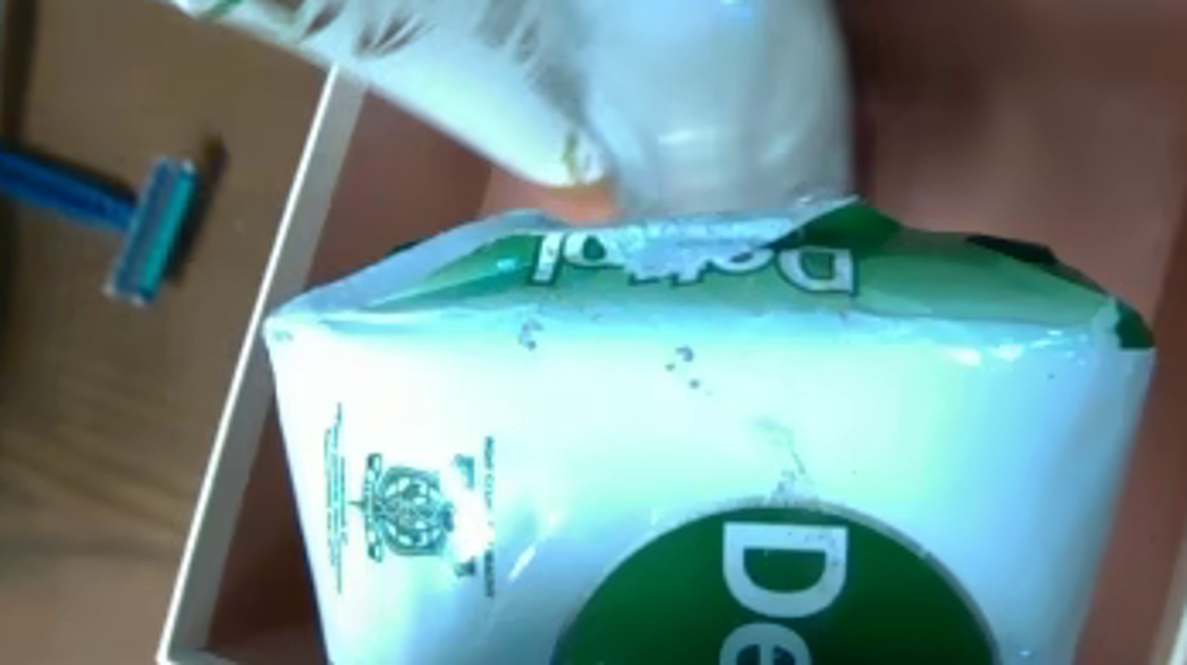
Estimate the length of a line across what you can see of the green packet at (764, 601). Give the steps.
Real size ≈ 4.9 cm
Edge pixels: (318, 601), (1086, 601)
Size in pixels = 1086 - 318 = 768 px
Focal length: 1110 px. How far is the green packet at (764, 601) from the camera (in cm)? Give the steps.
Distance = focal length × real size / size in pixels = 1110 × 4.9 / 768 = 7.1 cm
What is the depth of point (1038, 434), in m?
0.07
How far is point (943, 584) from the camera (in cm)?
6.6
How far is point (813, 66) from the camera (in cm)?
18.2
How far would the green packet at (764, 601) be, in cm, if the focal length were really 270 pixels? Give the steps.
Distance = focal length × real size / size in pixels = 270 × 4.9 / 768 = 1.7 cm
